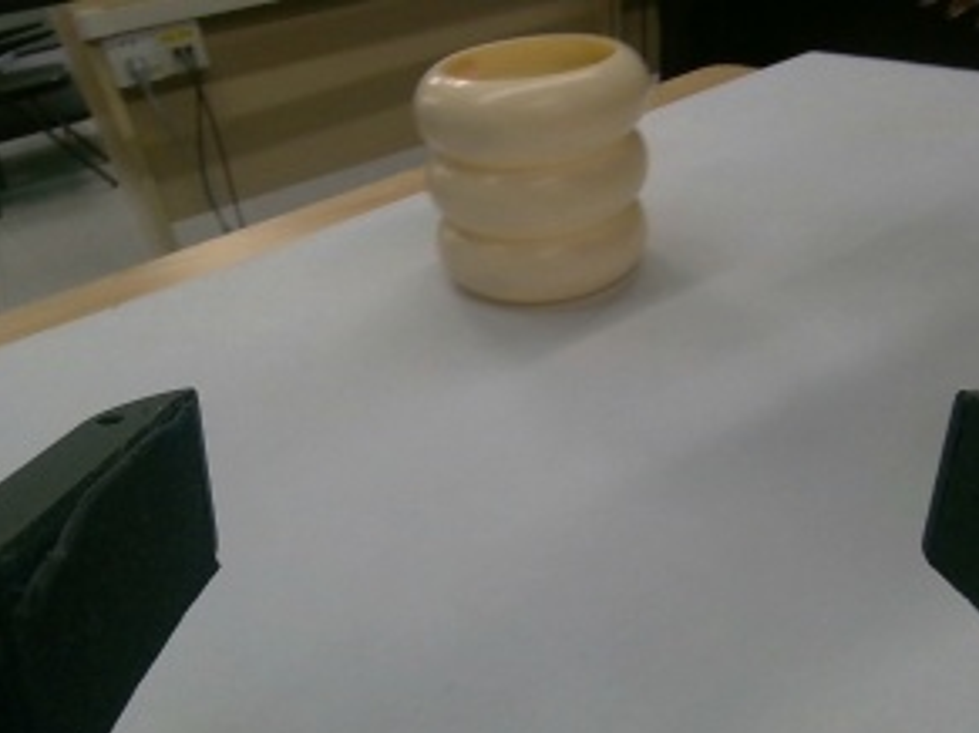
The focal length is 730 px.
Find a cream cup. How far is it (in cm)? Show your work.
Position in the image: (536, 173)
Opposite edges: (425, 169), (644, 169)
Size in the image = 644 - 425 = 219 px
Physical size ~ 9.7 cm
Depth = focal length * physical size / size in the image = 730 * 9.7 / 219 = 32.3 cm
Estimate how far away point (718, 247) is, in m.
0.369
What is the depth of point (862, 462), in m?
0.238
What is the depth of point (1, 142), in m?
3.057
